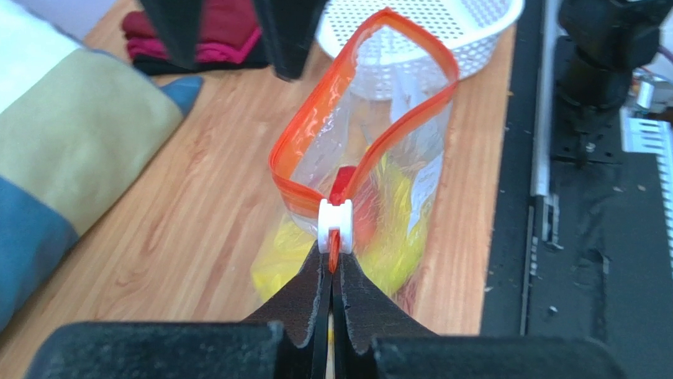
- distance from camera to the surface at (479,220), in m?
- ~0.414 m
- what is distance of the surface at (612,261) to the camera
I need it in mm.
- ~367 mm
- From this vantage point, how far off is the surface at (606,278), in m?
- ~0.359 m
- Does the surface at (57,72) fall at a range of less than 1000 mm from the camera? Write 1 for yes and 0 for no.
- 1
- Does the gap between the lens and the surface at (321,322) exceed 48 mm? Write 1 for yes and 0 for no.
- 1
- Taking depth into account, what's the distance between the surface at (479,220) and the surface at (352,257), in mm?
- ~322 mm
